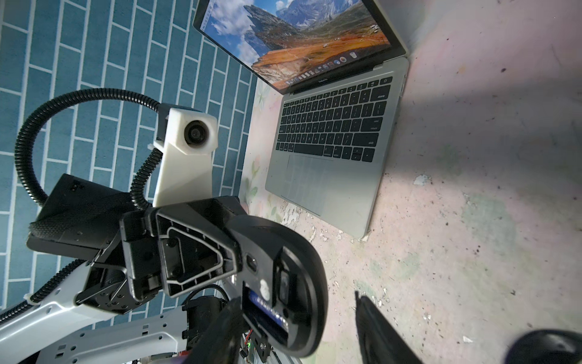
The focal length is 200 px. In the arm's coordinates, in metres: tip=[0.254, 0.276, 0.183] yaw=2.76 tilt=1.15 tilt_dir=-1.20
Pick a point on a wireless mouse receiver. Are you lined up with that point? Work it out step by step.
Wireless mouse receiver: pixel (284, 284)
Spot straight below the gripper: (295, 305)
Gap right in the image ≈ -0.004 m
Gap up in the image ≈ 0.008 m
Image right, in the arm's axes = (cos(yaw), sin(yaw)) = (cos(2.76), sin(2.76)) = (-0.928, 0.372)
Image up, in the arm's axes = (-sin(yaw), cos(yaw)) = (-0.372, -0.928)
Move = gap right · image right + gap up · image up = -0.004 · (-0.928, 0.372) + 0.008 · (-0.372, -0.928) = (0.001, -0.009) m
Target = tip + move = (0.254, 0.276) + (0.001, -0.009) = (0.255, 0.267) m
Length of the move = √(0.001² + (-0.009)²) = 0.009 m
Lined up (within 0.02 m)? 0.009 < 0.02, so yes
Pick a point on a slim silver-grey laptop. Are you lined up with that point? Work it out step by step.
Slim silver-grey laptop: pixel (330, 189)
Spot straight below the gripper: (295, 305)
Gap right in the image ≈ -0.138 m, ignoring height (the point only appears right of the landing spot because of the viewpoint)
Gap up in the image ≈ 0.106 m
Image right, in the arm's axes = (cos(yaw), sin(yaw)) = (cos(2.76), sin(2.76)) = (-0.928, 0.372)
Image up, in the arm's axes = (-sin(yaw), cos(yaw)) = (-0.372, -0.928)
Move = gap right · image right + gap up · image up = -0.138 · (-0.928, 0.372) + 0.106 · (-0.372, -0.928) = (0.089, -0.150) m
Target = tip + move = (0.254, 0.276) + (0.089, -0.150) = (0.343, 0.126) m
Length of the move = √(0.089² + (-0.150)²) = 0.174 m
Lined up (within 0.02 m)? 0.174 ≥ 0.02, so no
